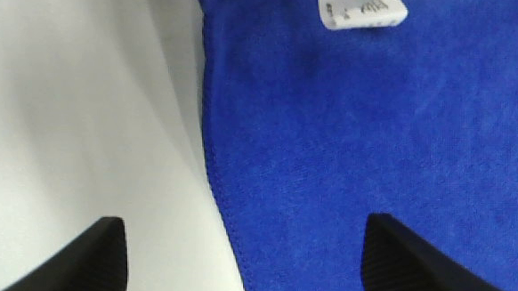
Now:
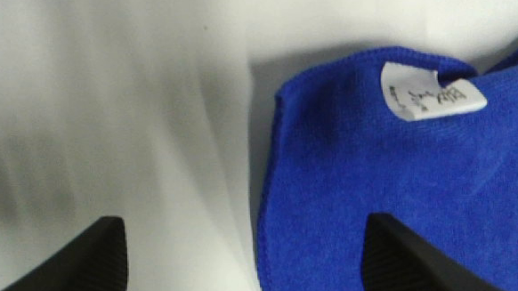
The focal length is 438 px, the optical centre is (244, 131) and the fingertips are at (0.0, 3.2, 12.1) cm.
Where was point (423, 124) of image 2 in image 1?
[353, 37]
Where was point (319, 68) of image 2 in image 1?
out of view
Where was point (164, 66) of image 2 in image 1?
out of view
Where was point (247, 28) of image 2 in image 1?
out of view
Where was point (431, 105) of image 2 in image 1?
[354, 14]
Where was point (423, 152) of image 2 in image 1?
[358, 68]
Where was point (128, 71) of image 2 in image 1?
out of view
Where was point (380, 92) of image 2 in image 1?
[316, 8]
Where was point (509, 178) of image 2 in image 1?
[453, 101]
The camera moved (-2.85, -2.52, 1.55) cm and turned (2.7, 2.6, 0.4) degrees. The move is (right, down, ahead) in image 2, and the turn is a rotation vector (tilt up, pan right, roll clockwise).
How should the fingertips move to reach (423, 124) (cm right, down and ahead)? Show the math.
Match in image 1: (353, 37)
Lens distortion: small
With the camera's turn undone = (353, 37) rotated by (-2.7, -2.6, -0.4) degrees = (331, 59)
Shift in x = 331 − 423 = -92 px
Pixels from centre = 331 − 244 = 87 px
Depth = (focal length × move right − pixels from centre × move ahead) / shift = (438 × (-2.85) − 87 × 1.55) / (-92) = (-1248.3 − 134.85) / (-92) = -1383.15 / (-92) = 15.0 cm
Right of the camera = (x − centre x) × depth / focal length = (423 − 244) × 15.0 / 438 = 6.1 cm
Down from the camera = (y − centre y) × depth / focal length = (124 − 131) × 15.0 / 438 = -0.2 cm
Offset = (right, down, depth) − fingertips = (6.1, -0.2, 15.0) − (0.0, 3.2, 12.1) = (6.1, -3.4, 2.9) cm
Between the fingers? no
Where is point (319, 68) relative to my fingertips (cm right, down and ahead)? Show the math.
Match in image 1: out of view, so can't triangulate
Estimated depth ≈ 14.7 cm
Right of the camera = (x − centre x) × depth / focal length = (319 − 244) × 14.7 / 438 = 2.5 cm
Down from the camera = (y − centre y) × depth / focal length = (68 − 131) × 14.7 / 438 = -2.1 cm
Offset = (right, down, depth) − fingertips = (2.5, -2.1, 14.7) − (0.0, 3.2, 12.1) = (2.5, -5.3, 2.6) cm
Between the fingers? no
